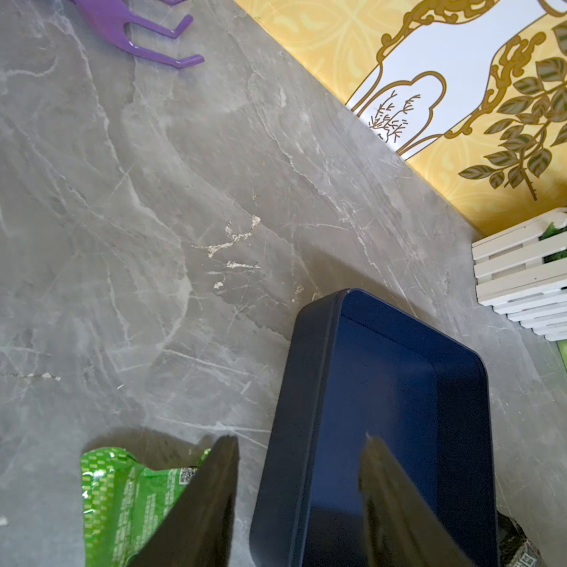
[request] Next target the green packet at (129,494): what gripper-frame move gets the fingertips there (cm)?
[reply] Move the gripper 8.9 centimeters left, 8.9 centimeters down and 4.1 centimeters forward.
